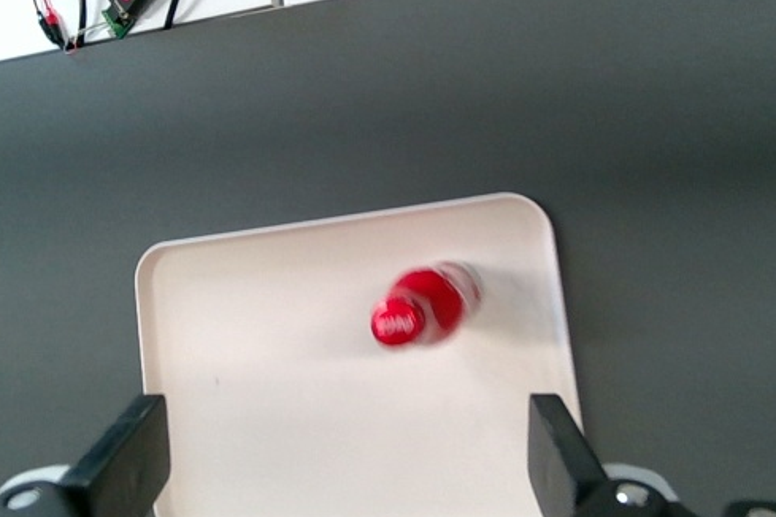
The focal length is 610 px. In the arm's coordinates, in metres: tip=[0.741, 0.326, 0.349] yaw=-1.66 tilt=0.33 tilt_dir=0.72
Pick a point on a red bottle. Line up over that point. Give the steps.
Red bottle: pixel (418, 305)
Where the gripper would land: (460, 313)
Error right in the image ≈ -0.017 m
Error up in the image ≈ 0.010 m
Image right, in the arm's axes = (cos(yaw), sin(yaw)) = (cos(-1.66), sin(-1.66)) = (-0.089, -0.996)
Image up, in the arm's axes = (-sin(yaw), cos(yaw)) = (0.996, -0.089)
Move = error right × image right + error up × image up = -0.017 × (-0.089, -0.996) + 0.010 × (0.996, -0.089) = (0.011, 0.016) m
Target = tip + move = (0.741, 0.326) + (0.011, 0.016) = (0.752, 0.342) m
Distance to move = √(0.011² + 0.016²) = 0.019 m
Lined up to begin with (within 0.02 m)? 0.019 < 0.02, so yes
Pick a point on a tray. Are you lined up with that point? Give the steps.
Tray: pixel (280, 435)
Where the gripper would land: (460, 313)
Error right in the image ≈ -0.170 m
Error up in the image ≈ -0.114 m
Image right, in the arm's axes = (cos(yaw), sin(yaw)) = (cos(-1.66), sin(-1.66)) = (-0.089, -0.996)
Image up, in the arm's axes = (-sin(yaw), cos(yaw)) = (0.996, -0.089)
Move = error right × image right + error up × image up = -0.170 × (-0.089, -0.996) + (-0.114) × (0.996, -0.089) = (-0.098, 0.179) m
Target = tip + move = (0.741, 0.326) + (-0.098, 0.179) = (0.643, 0.505) m
Distance to move = √((-0.098)² + 0.179²) = 0.204 m
Lined up (within 0.02 m)? 0.204 ≥ 0.02, so no
